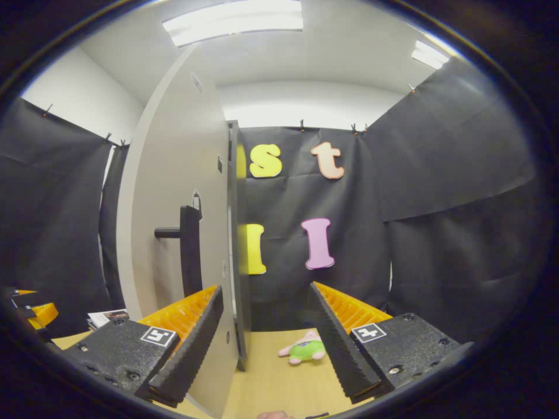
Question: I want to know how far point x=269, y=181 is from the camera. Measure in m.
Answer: ~1.058 m

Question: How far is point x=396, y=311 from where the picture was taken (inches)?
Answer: ~29.4 in

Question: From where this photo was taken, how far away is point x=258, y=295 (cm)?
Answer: ~89.0 cm

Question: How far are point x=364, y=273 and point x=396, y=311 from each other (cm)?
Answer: ~34.7 cm

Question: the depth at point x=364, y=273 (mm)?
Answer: ~895 mm

